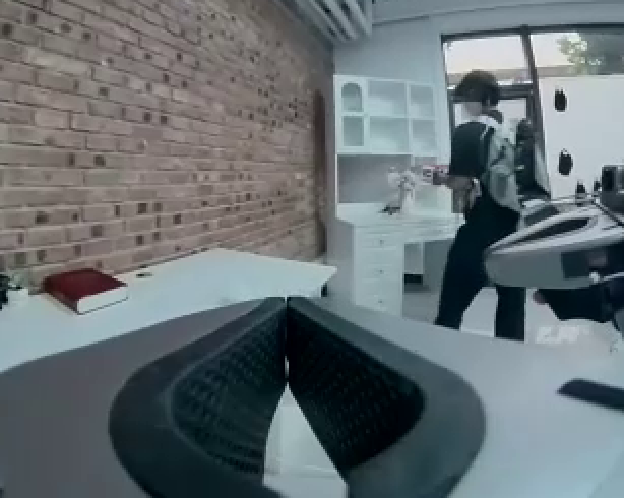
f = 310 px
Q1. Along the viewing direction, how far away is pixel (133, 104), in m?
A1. ~0.91 m

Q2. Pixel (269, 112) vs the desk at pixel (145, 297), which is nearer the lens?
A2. The desk at pixel (145, 297)

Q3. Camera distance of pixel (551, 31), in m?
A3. ~2.24 m

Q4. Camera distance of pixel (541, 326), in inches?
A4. ~83 in

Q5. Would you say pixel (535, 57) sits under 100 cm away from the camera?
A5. No

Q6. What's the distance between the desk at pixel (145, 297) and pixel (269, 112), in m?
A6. ~1.39 m

